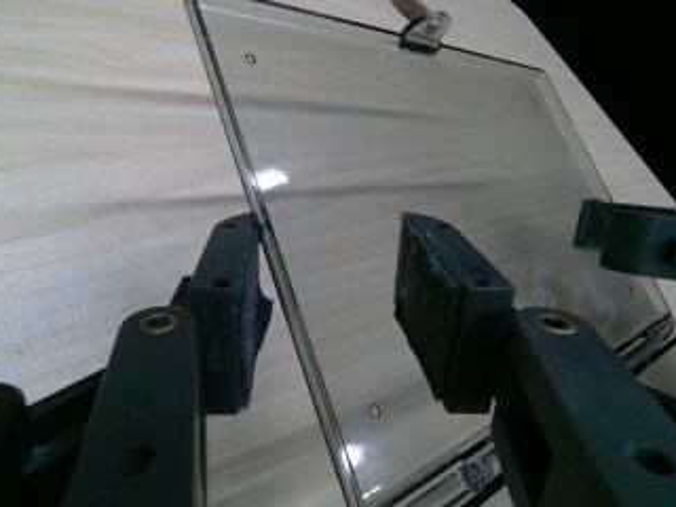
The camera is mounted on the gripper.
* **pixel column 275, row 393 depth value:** 0.134 metres
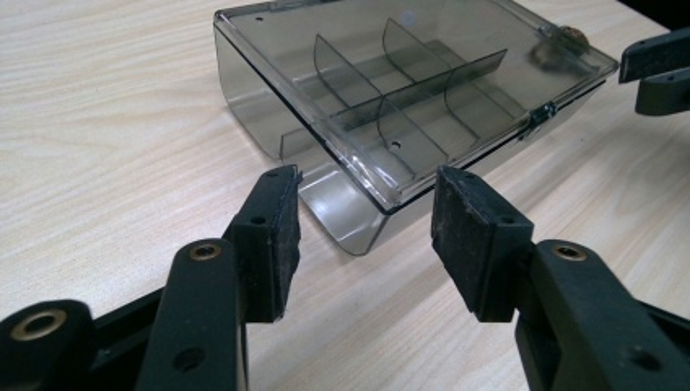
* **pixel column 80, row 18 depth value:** 0.211 metres
